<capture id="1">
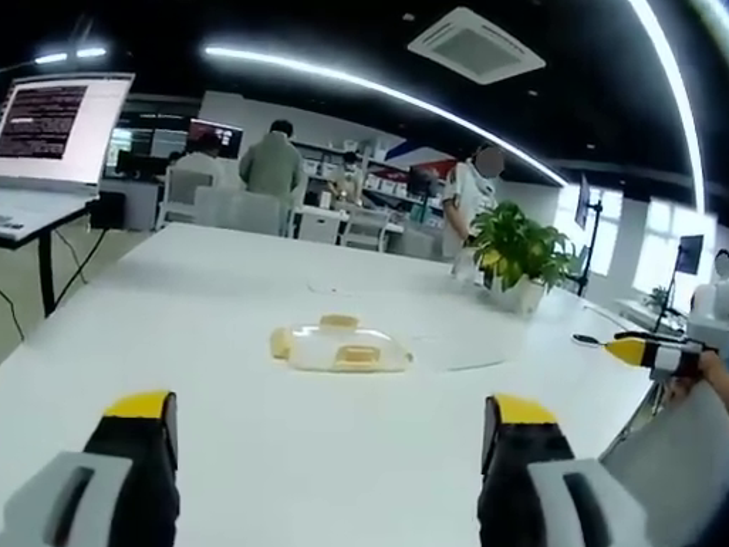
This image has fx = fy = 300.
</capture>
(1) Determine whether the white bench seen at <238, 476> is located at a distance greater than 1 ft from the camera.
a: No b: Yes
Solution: a: No
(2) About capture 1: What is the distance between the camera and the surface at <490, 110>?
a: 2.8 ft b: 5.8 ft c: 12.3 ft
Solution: c: 12.3 ft
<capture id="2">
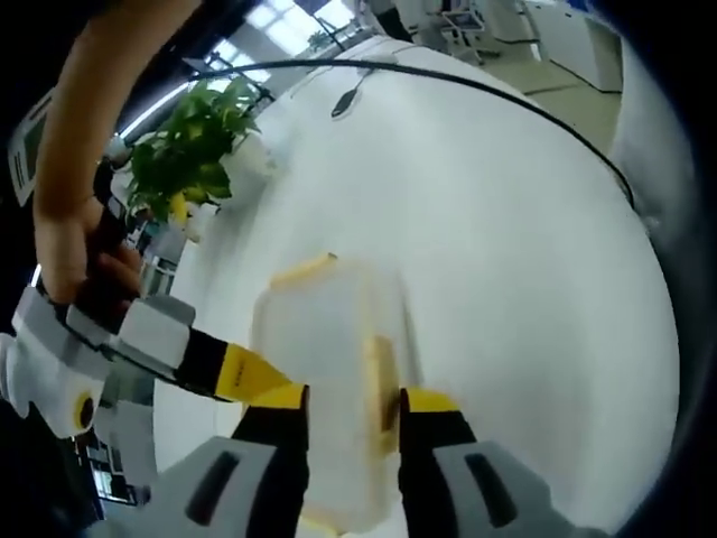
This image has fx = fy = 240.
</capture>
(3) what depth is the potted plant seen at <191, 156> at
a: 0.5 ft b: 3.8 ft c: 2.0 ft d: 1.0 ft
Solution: d: 1.0 ft
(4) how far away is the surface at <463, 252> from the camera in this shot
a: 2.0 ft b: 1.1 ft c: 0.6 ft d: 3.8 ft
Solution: c: 0.6 ft
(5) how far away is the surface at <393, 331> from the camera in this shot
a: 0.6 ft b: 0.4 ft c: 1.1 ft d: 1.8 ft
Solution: a: 0.6 ft
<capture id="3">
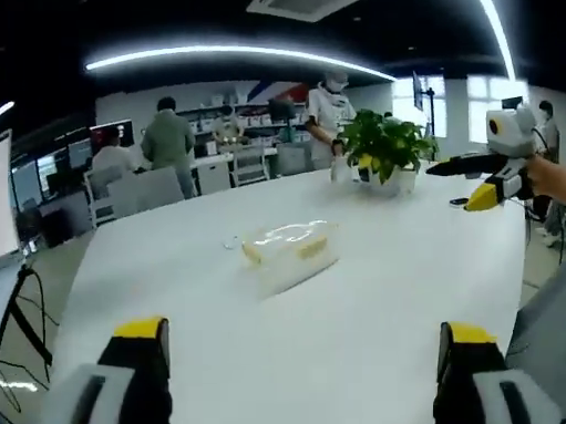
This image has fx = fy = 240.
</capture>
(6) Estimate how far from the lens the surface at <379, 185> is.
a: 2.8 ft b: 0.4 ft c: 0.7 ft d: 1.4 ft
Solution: a: 2.8 ft
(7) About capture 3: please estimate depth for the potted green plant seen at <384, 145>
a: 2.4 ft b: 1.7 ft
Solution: a: 2.4 ft
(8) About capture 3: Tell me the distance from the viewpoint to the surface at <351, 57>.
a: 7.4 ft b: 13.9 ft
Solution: b: 13.9 ft
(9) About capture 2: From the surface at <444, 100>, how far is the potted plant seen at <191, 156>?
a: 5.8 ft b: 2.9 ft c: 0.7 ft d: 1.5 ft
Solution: d: 1.5 ft
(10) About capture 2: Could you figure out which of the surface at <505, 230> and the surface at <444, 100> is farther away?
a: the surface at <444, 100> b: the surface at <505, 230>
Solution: a: the surface at <444, 100>
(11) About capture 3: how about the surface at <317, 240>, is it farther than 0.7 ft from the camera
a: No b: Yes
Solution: b: Yes
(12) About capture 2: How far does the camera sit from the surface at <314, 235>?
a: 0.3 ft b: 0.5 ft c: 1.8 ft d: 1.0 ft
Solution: d: 1.0 ft
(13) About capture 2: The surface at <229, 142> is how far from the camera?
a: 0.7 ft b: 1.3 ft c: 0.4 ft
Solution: b: 1.3 ft
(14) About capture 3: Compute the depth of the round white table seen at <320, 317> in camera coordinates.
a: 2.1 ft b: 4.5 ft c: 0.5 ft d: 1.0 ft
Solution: d: 1.0 ft
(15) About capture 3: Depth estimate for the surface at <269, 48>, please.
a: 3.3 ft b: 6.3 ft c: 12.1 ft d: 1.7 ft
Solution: c: 12.1 ft
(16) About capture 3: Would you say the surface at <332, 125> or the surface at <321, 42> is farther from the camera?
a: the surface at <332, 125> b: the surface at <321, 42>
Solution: b: the surface at <321, 42>
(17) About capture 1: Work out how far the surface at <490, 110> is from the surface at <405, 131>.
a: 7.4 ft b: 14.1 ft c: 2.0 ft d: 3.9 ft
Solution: a: 7.4 ft
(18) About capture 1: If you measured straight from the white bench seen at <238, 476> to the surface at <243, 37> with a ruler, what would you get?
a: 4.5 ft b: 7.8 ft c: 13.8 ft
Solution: c: 13.8 ft
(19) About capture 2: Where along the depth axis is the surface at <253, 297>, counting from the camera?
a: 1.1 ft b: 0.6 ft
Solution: a: 1.1 ft
